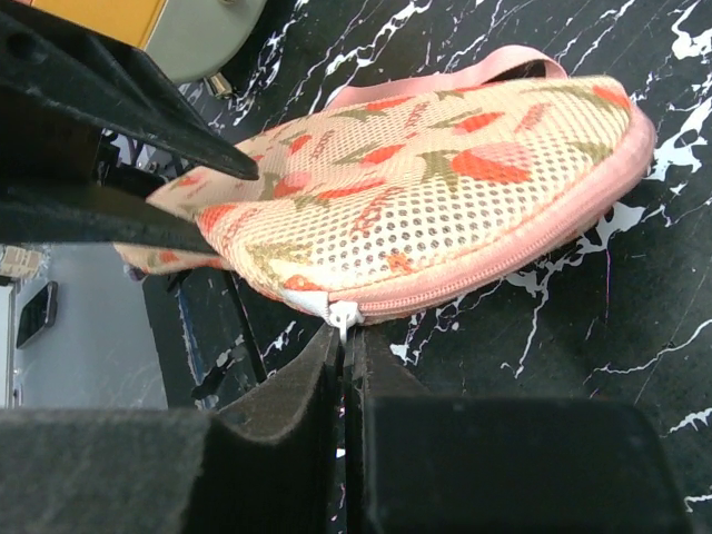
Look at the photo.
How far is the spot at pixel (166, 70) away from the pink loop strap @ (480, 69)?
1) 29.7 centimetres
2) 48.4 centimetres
1)
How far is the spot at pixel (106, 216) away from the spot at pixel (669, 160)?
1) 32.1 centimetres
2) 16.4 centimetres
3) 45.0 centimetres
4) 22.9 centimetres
4)
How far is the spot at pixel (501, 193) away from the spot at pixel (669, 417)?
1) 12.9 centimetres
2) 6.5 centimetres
1)
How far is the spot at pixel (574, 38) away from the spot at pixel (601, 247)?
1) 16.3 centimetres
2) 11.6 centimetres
2)
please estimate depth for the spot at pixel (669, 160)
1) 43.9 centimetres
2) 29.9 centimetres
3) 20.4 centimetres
3)
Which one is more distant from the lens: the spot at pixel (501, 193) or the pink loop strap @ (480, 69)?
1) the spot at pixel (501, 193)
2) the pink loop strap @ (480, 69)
2)
